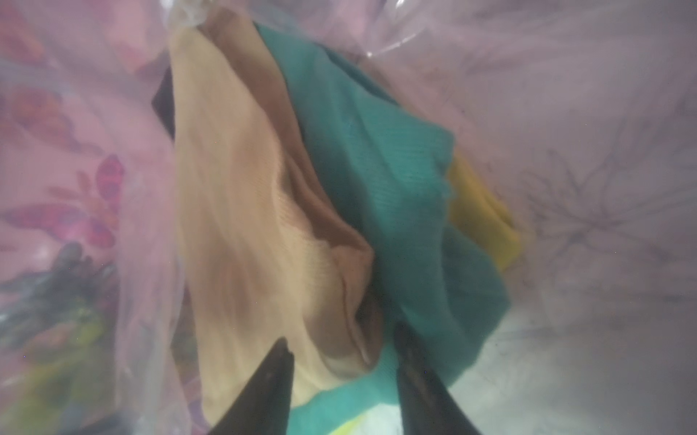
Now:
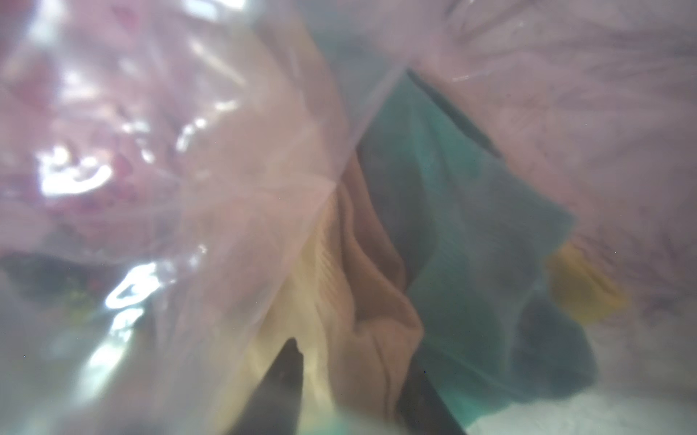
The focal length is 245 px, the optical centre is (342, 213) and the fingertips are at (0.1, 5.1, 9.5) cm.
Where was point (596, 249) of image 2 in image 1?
[520, 197]
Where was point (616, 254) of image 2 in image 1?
[535, 198]
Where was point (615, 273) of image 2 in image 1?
[535, 216]
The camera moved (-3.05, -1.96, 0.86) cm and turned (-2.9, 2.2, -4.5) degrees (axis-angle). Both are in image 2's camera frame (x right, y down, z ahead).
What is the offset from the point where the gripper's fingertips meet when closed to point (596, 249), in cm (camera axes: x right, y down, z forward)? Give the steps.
Same point in image 1: (520, 197)
Lens distortion: small
With the camera's turn undone = (520, 197) rotated by (2.9, -2.2, 4.5) degrees = (508, 198)
Disparity in x = 508 - 596 = -88 px
Pixels from centre = 508 - 342 = 166 px
Depth = (focal length × move right - pixels from centre × move ahead) / disparity = (245 × (-3.05) - 166 × 0.86) / (-88) = (-747.25 - 142.76) / (-88) = -890.01 / (-88) = 10.1 cm
Right of the camera = (x - centre x) × depth / focal length = (596 - 342) × 10.1 / 245 = 10.5 cm
Down from the camera = (y - centre y) × depth / focal length = (249 - 213) × 10.1 / 245 = 1.5 cm
Offset = (right, down, depth) - fingertips = (10.5, 1.5, 10.1) - (0.1, 5.1, 9.5) = (10.4, -3.6, 0.6) cm
Is that point where the fingertips would close? no
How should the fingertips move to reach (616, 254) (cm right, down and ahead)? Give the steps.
Same point in image 1: (535, 198)
Lens distortion: small
With the camera's turn undone = (535, 198) rotated by (2.9, -2.2, 4.5) degrees = (522, 201)
Disparity in x = 522 - 616 = -94 px
Pixels from centre = 522 - 342 = 180 px
Depth = (focal length × move right - pixels from centre × move ahead) / disparity = (245 × (-3.05) - 180 × 0.86) / (-94) = (-747.25 - 154.8) / (-94) = -902.05 / (-94) = 9.6 cm
Right of the camera = (x - centre x) × depth / focal length = (616 - 342) × 9.6 / 245 = 10.7 cm
Down from the camera = (y - centre y) × depth / focal length = (254 - 213) × 9.6 / 245 = 1.6 cm
Offset = (right, down, depth) - fingertips = (10.7, 1.6, 9.6) - (0.1, 5.1, 9.5) = (10.6, -3.5, 0.1) cm
Is that point where the fingertips would close? no
